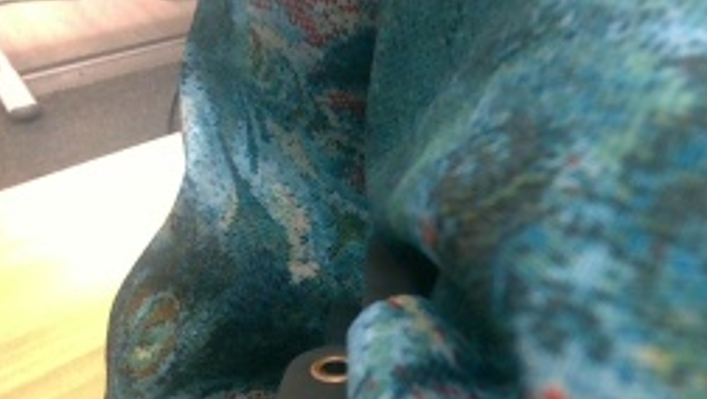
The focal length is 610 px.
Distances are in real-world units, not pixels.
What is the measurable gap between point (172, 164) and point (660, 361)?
47.1 cm

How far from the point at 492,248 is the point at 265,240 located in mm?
81

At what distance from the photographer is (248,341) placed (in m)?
0.137

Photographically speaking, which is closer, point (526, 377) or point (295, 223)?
point (526, 377)

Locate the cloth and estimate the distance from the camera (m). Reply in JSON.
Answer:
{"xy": [593, 217], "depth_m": 0.054}

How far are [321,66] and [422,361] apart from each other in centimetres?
7.9

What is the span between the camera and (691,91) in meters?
0.054

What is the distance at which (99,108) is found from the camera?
1612mm

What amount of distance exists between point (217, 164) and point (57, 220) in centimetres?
34.4

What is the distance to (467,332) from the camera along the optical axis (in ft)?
0.213

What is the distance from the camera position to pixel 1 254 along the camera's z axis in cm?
40.8

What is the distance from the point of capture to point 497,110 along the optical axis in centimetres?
6.8

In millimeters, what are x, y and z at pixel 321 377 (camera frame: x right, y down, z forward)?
(-5, 26, 86)

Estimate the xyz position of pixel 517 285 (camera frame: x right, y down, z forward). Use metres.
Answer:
(0.015, 0.008, 0.056)

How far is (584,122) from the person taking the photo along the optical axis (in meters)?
0.059

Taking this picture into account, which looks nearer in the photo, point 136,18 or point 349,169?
point 349,169

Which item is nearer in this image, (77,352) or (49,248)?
(77,352)

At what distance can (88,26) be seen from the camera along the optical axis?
1897 mm
